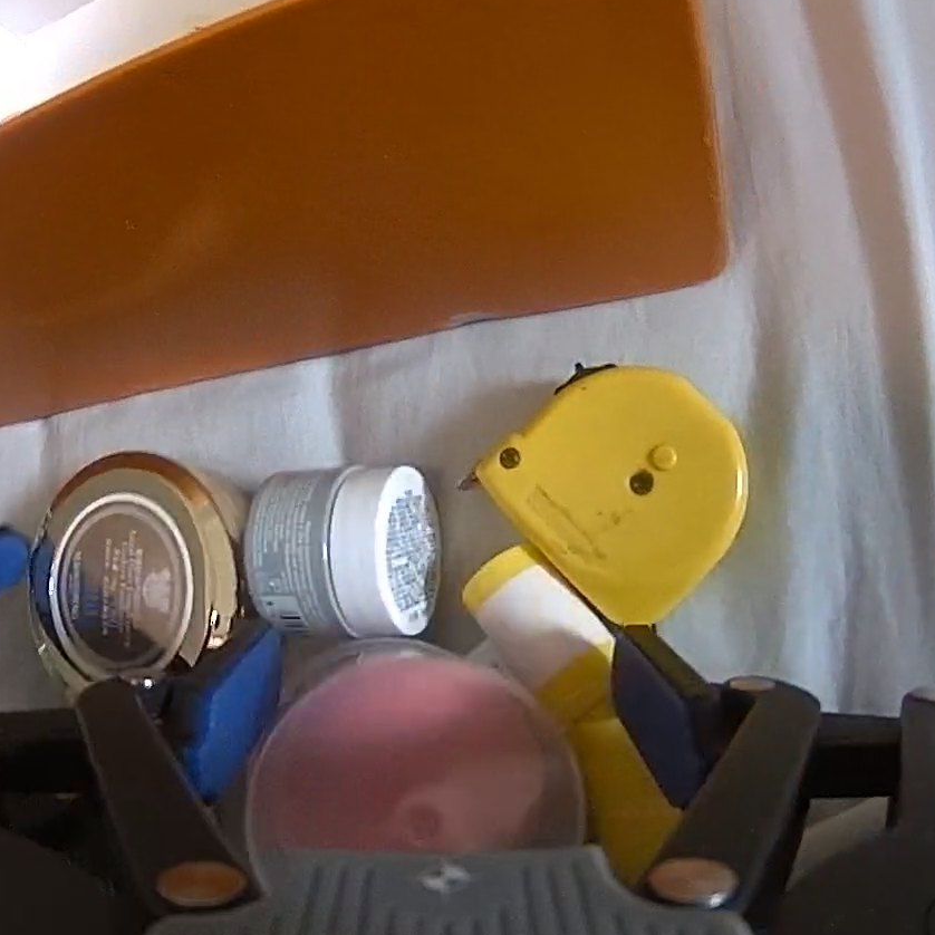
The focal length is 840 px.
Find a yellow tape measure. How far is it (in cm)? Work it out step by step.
Location: (619, 504)
Opposite edges: (549, 401), (708, 574)
Span in the image = sqrt((708 - 549)^2 + (574 - 401)^2) = 235 px
Real span ≈ 5.0 cm
Depth = focal length * real span / span in the image = 840 * 5.0 / 235 = 17.9 cm
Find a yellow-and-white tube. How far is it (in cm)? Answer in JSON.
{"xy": [529, 617], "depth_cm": 17.1}
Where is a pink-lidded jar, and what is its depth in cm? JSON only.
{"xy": [417, 750], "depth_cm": 11.6}
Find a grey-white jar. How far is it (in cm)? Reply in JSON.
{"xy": [341, 550], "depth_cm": 17.1}
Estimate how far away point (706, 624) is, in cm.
17.3
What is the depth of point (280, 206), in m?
0.15
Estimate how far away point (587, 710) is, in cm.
15.8
